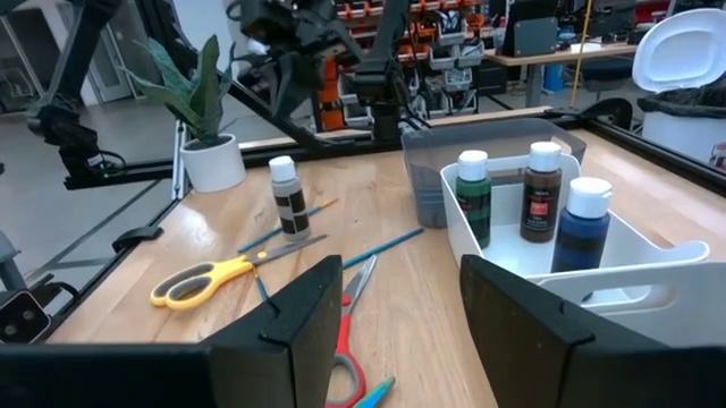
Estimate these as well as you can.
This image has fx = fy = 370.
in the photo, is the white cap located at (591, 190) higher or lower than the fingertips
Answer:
higher
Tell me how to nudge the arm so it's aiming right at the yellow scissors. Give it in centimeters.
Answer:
left by 19.1, then down by 16.0
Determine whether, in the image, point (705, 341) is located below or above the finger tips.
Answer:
below
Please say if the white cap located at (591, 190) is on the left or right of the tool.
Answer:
right
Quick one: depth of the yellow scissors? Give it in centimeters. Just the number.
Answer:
38.3
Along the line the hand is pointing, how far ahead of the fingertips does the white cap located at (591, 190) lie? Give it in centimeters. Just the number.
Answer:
15.6
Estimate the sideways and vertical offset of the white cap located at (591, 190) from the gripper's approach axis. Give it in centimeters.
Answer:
right by 15.7, then down by 2.8
